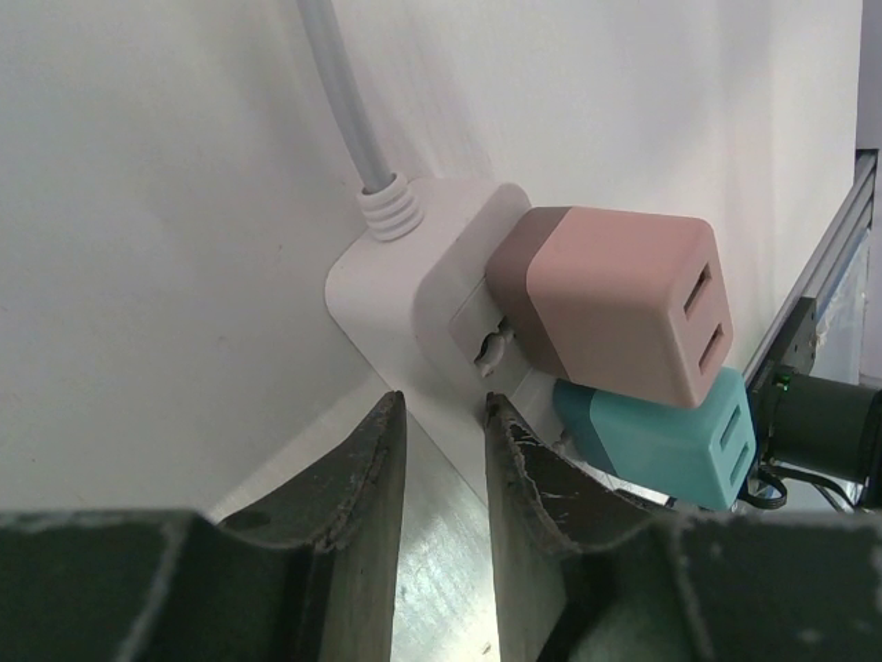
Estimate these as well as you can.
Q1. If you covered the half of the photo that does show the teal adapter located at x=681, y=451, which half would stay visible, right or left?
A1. left

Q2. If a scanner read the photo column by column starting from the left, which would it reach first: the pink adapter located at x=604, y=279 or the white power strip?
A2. the white power strip

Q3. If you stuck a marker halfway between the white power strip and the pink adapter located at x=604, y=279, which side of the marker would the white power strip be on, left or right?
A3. left

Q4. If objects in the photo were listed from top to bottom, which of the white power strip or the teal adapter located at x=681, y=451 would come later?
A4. the teal adapter

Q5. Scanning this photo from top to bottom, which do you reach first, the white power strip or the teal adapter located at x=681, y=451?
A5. the white power strip

